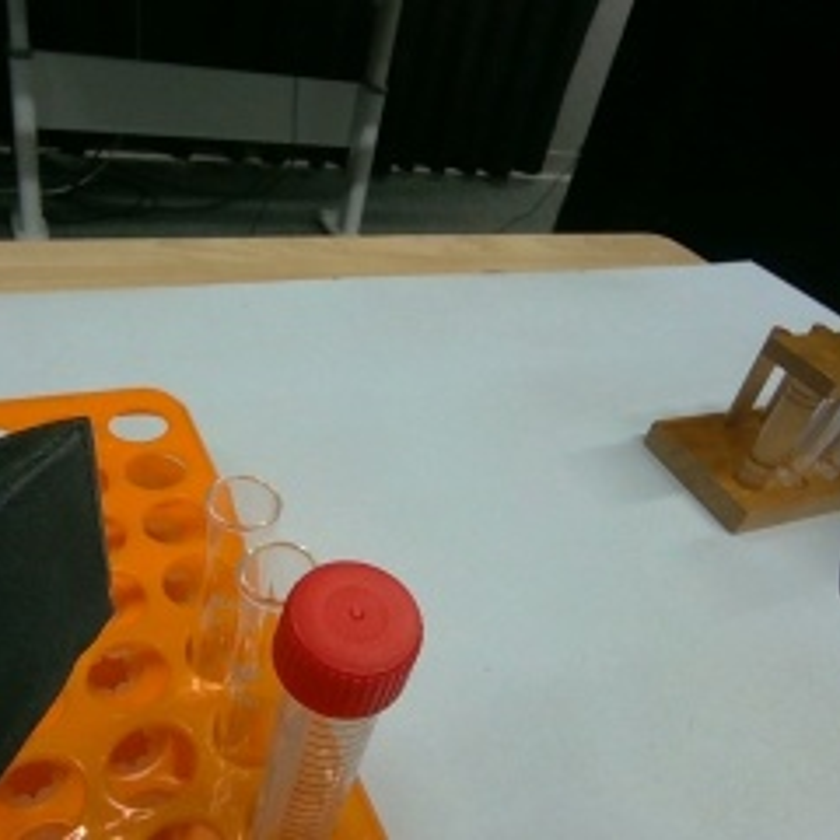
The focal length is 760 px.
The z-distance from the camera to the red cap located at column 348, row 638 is 4.1 inches.
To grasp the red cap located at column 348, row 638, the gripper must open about 0.8 inches.
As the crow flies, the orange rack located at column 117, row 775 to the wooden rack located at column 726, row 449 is 12.3 inches.
